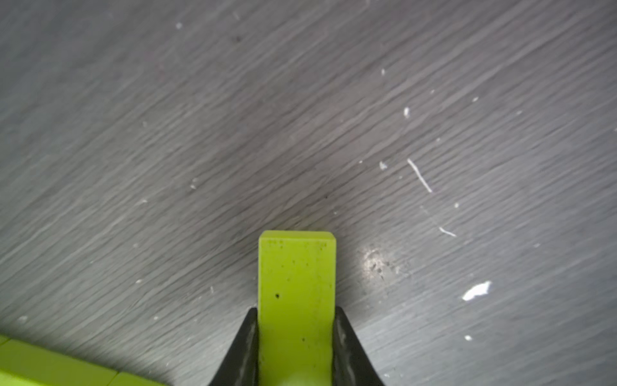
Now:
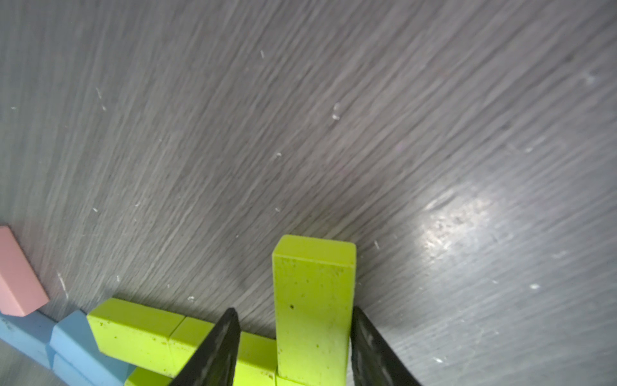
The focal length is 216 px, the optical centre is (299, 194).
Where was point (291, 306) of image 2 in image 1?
moved
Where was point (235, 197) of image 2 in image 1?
[93, 232]
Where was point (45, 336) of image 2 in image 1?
out of view
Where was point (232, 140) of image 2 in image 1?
[101, 185]
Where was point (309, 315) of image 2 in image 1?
moved
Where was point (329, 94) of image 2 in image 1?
[186, 175]
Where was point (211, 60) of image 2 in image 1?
[96, 119]
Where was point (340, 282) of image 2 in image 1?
moved
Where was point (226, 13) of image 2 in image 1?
[116, 92]
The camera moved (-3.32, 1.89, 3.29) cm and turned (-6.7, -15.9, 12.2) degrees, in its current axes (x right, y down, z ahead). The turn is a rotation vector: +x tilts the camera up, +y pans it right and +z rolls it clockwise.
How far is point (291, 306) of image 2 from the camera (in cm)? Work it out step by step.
In image 1: it moved, so can't triangulate
Depth ≈ 8.0 cm
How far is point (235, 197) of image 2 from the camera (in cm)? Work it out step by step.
In image 1: (93, 232)
Lens distortion: small
With the camera's turn undone = (93, 232) rotated by (6.7, 15.9, -12.2) degrees = (195, 231)
Parallax in x = 195 - 235 = -40 px
Pixels from centre = 195 - 299 = -104 px
Depth = (focal length * move right - pixels from centre * move ahead) / parallax = (216 * (-3.32) - (-104) * 3.29) / (-40) = (-717.12 - (-342.16)) / (-40) = -374.96 / (-40) = 9.4 cm
